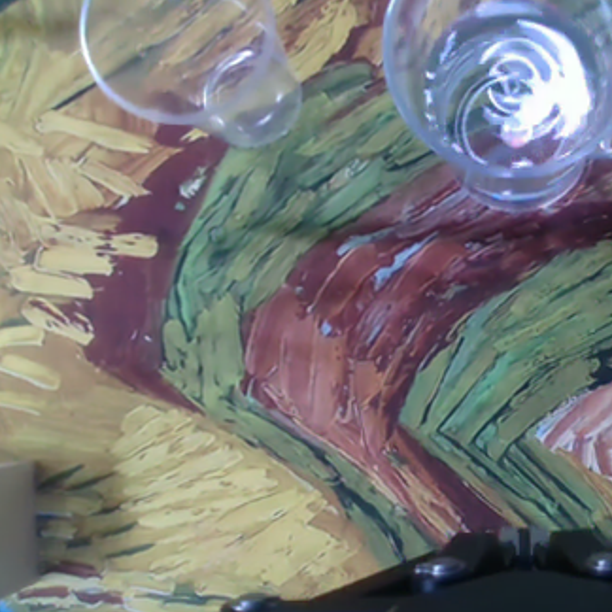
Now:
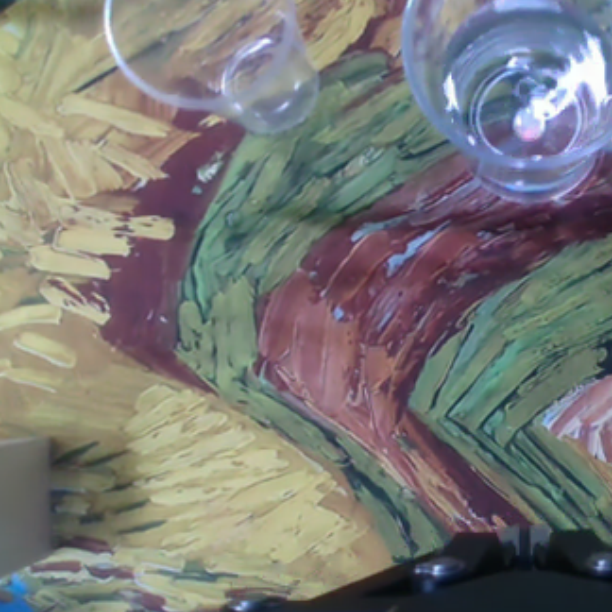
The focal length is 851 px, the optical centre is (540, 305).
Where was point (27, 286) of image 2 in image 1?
[8, 307]
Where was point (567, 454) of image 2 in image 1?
[561, 466]
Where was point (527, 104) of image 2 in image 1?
[514, 112]
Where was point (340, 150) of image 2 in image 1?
[325, 162]
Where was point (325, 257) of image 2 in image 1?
[311, 272]
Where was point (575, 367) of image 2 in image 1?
[567, 378]
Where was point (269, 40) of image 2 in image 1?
[250, 52]
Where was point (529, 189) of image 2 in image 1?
[517, 198]
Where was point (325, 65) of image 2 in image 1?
[308, 76]
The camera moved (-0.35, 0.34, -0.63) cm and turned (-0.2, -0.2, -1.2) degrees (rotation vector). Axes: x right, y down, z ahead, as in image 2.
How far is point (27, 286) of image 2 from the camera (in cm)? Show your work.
Match in image 1: (8, 307)
Lens distortion: small
Without the rotation = (8, 307) rotated by (0.2, 0.2, 1.2) degrees = (12, 293)
Disparity in x = 12 − 27 = -15 px
Pixels from centre = 12 − 540 = -528 px
Depth = (focal length × move right − pixels from centre × move ahead) / disparity = (851 × (-0.35) − (-528) × (-0.63)) / (-15) = (-297.85 − 332.64) / (-15) = -630.49 / (-15) = 42.0 cm
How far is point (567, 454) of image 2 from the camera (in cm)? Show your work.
Match in image 1: (561, 466)
Lens distortion: small
Without the rotation = (561, 466) rotated by (0.2, 0.2, 1.2) degrees = (561, 463)
Disparity in y = 463 − 454 = 9 px, too small to triangulate
Estimated depth ≈ 42.2 cm
